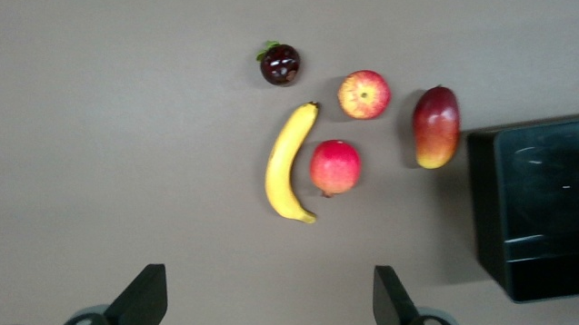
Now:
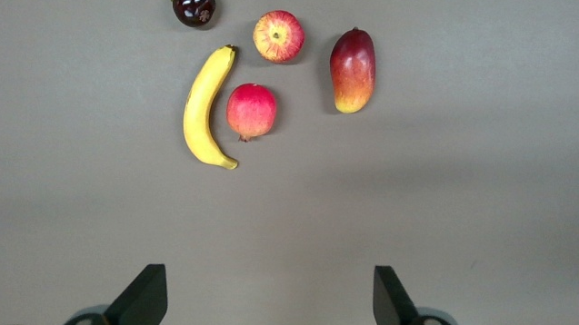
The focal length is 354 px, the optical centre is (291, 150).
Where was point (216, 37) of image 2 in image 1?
[298, 94]
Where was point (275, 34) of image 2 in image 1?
[363, 94]
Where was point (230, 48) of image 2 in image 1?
[313, 105]
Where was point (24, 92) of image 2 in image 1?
[109, 146]
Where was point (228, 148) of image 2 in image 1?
[307, 202]
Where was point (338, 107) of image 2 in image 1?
[421, 163]
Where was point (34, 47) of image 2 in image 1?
[121, 104]
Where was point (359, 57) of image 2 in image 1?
[444, 115]
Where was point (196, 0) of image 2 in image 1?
[284, 61]
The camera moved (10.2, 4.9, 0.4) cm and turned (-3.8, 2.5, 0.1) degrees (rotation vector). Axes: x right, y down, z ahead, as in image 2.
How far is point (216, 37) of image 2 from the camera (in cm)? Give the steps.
In image 1: (298, 94)
Lens distortion: small
Corrected for the turn = (298, 94) rotated by (3.8, -2.5, -0.1) degrees = (282, 70)
Shift in x = 282 - 216 = 66 px
Pixels from centre = 282 - 291 = -9 px
Depth = (focal length · move right - pixels from centre · move ahead) / shift = (354 · 10.2 - (-9) · 0.4) / 66 = (3610.8 - (-3.6)) / 66 = 3614.4 / 66 = 54.8 cm
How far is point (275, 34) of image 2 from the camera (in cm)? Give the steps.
In image 1: (363, 94)
Lens distortion: small
Corrected for the turn = (363, 94) rotated by (3.8, -2.5, -0.1) degrees = (348, 70)
Shift in x = 348 - 275 = 73 px
Pixels from centre = 348 - 291 = 57 px
Depth = (focal length · move right - pixels from centre · move ahead) / shift = (354 · 10.2 - 57 · 0.4) / 73 = (3610.8 - 22.8) / 73 = 3588 / 73 = 49.2 cm
